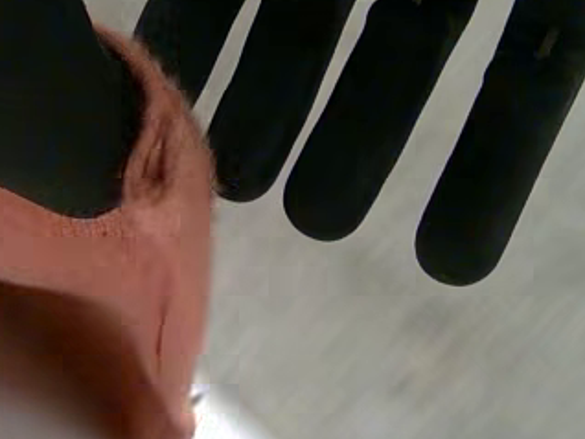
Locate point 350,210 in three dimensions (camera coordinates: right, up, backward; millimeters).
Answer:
(10, 1, -129)

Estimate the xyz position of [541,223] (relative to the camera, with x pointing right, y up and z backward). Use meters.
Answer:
(0.177, -0.003, -0.535)

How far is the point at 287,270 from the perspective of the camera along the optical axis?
1.888 feet

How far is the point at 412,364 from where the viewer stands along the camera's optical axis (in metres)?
0.550

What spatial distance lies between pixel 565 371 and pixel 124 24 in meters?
0.450

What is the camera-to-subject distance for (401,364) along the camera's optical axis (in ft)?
1.812

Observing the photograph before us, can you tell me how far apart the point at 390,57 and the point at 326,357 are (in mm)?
459

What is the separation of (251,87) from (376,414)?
0.462 meters

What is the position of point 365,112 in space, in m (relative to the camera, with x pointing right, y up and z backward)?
(0.012, 0.018, -0.127)

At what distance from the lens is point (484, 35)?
0.547 m

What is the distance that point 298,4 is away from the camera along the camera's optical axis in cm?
13.1

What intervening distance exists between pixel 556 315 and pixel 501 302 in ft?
0.126

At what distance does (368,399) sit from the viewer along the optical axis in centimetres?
55.6

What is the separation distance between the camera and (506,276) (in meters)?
0.538

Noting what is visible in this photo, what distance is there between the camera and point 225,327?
585 mm

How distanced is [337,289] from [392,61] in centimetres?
44.7

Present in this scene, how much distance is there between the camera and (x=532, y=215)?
536mm
